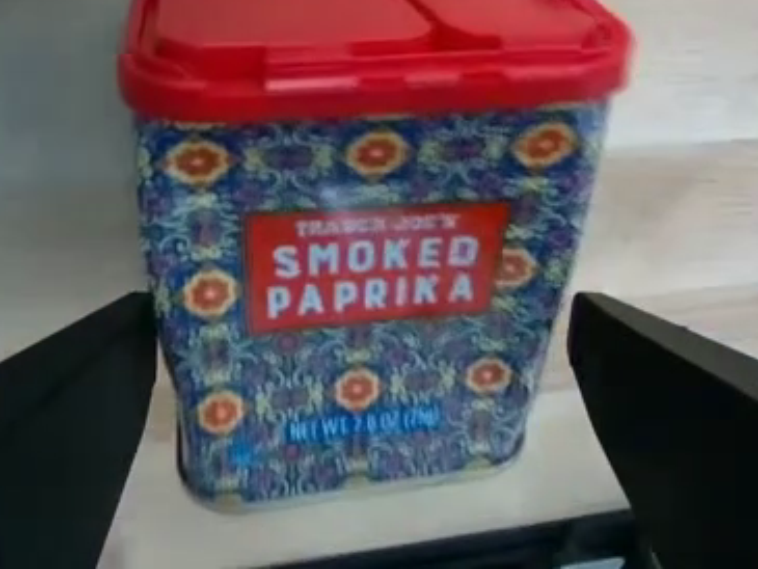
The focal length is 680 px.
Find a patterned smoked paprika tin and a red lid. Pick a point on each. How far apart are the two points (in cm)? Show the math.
Patterned smoked paprika tin: at (370, 102), depth ~ 7.9 cm
Red lid: at (318, 40), depth ~ 7.9 cm
Difference across the image ~ 0.9 cm
Depth difference = 7.9 - 7.9 = 0.0 cm
Distance = sqrt(difference across the image**2 + depth difference**2) = sqrt(0.9**2 + 0.0**2) = 0.9 cm
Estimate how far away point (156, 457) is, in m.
0.17
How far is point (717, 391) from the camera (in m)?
0.07
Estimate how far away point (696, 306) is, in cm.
17.7
